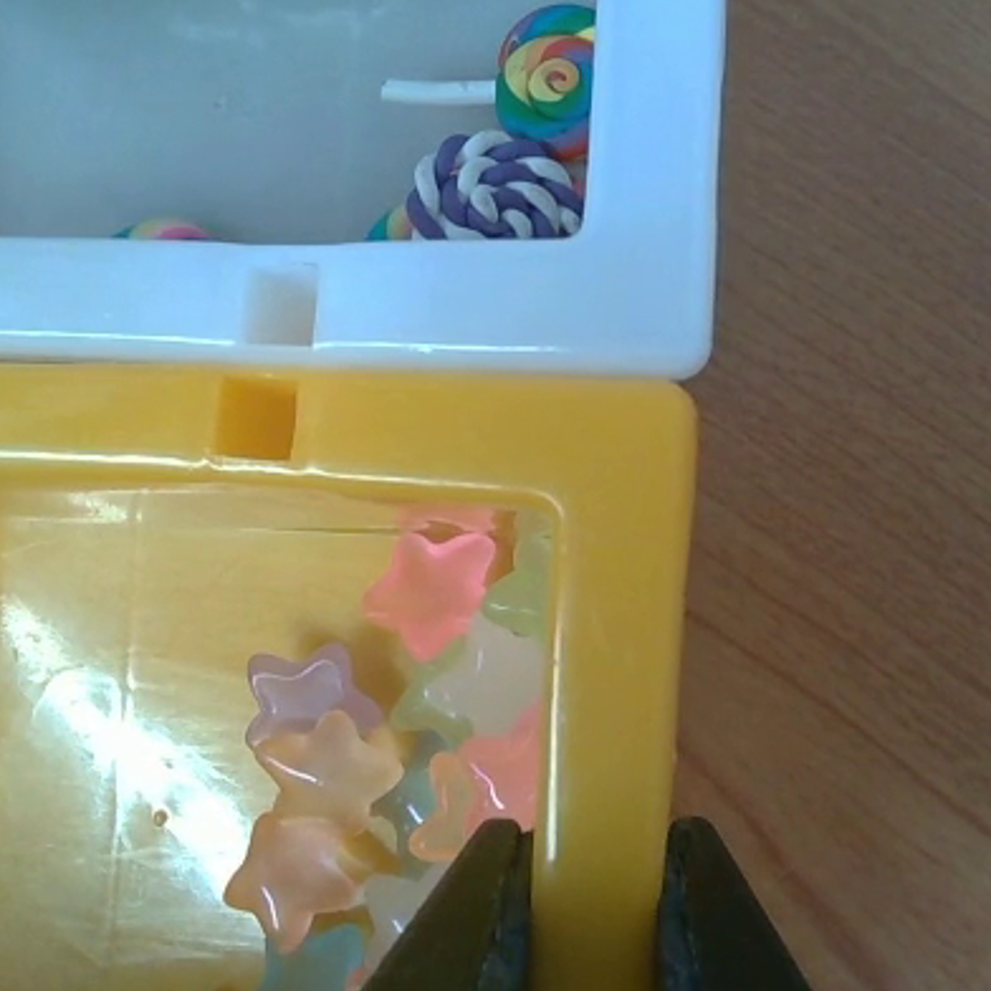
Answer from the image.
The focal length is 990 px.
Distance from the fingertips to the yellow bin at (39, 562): 0.12 m.
